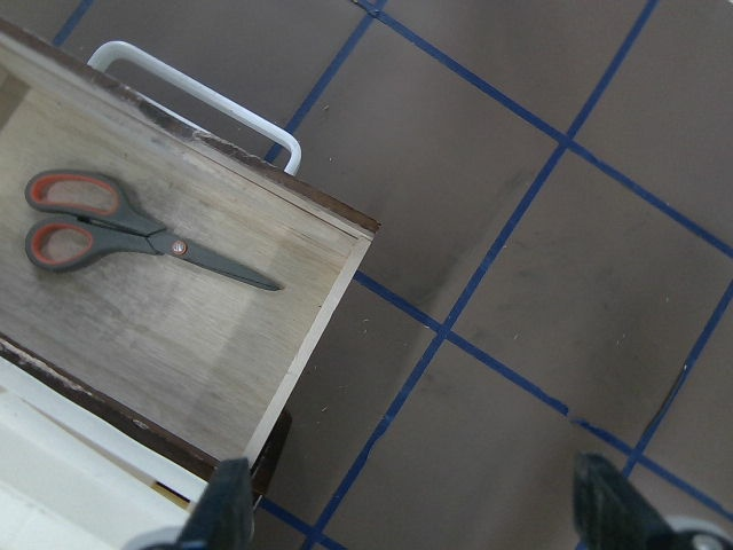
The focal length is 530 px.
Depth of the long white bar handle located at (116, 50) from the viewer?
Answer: 38.1 cm or so.
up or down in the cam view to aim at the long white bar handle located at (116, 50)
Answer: Up in the wrist-cam view.
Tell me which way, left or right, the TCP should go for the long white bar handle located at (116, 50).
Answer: Looks like left.
